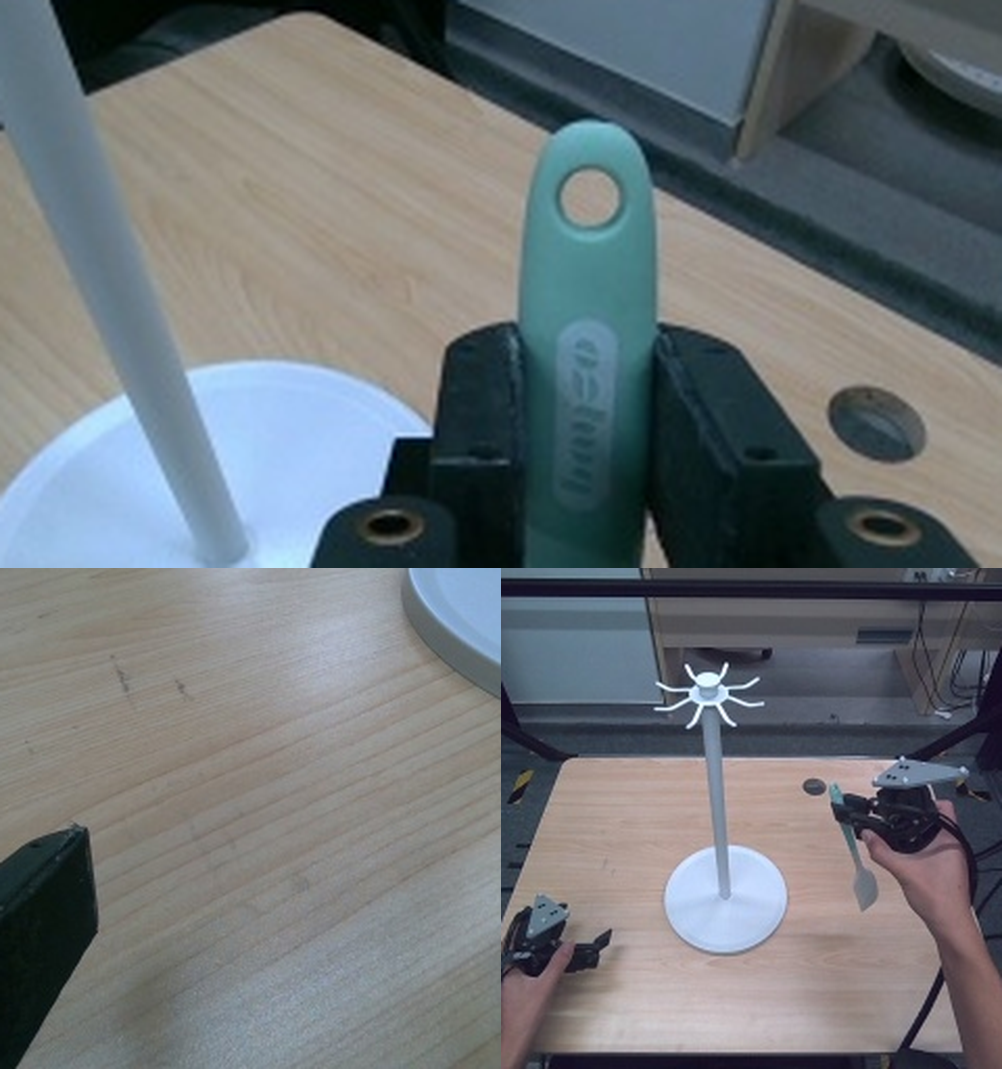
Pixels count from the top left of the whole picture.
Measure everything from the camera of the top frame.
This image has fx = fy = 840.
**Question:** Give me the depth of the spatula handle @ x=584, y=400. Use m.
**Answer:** 0.100

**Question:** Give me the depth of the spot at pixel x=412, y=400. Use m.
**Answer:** 0.412

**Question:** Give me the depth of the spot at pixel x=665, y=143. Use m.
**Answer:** 1.739

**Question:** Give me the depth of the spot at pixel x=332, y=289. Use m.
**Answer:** 0.467

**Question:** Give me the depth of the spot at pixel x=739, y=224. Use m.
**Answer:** 1.649

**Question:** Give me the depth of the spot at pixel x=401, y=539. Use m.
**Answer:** 0.068

